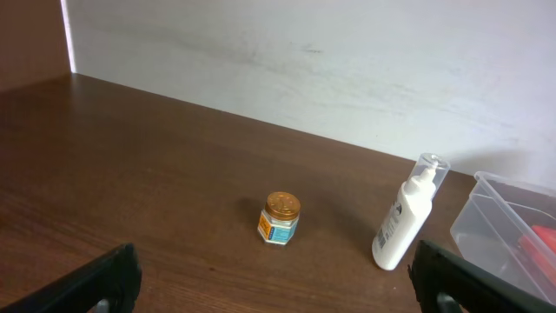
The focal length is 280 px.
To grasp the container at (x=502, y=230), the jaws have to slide right.
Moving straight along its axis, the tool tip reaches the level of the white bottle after 15.9 cm.
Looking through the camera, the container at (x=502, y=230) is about 30.9 cm away.
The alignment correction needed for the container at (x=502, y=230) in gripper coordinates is 24.8 cm right and 13.7 cm down.
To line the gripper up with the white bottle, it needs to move 13.1 cm right.
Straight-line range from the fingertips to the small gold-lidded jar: 21.0 cm.
